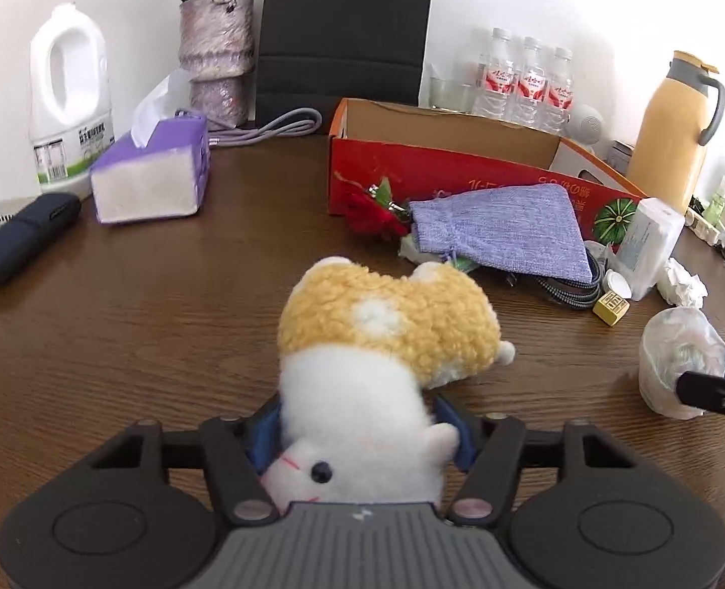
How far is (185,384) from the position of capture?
0.172m

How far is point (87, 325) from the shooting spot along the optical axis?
0.637 feet

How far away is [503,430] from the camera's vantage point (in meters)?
0.091

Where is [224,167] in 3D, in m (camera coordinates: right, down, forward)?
(-0.164, -0.152, 0.411)

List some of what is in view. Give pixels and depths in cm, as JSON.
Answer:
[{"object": "box", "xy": [441, 137], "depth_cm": 48.3}, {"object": "pouch", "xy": [506, 227], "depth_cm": 25.8}, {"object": "plush", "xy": [391, 323], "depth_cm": 13.9}]

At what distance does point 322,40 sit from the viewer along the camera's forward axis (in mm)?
473

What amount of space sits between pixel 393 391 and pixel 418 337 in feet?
0.090

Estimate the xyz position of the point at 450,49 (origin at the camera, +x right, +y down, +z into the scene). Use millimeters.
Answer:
(157, -443, 562)

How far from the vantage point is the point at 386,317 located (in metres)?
0.139

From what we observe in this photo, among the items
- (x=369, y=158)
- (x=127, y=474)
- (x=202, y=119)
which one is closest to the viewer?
(x=127, y=474)

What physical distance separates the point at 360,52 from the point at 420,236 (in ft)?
1.348

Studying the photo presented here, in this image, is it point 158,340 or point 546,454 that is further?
point 158,340

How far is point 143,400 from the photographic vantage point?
0.160 meters

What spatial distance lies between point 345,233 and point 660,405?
0.261 m

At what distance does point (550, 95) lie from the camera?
21.75 inches

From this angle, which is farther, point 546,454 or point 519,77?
point 519,77

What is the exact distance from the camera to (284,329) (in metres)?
0.141

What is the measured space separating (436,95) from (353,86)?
15.9cm
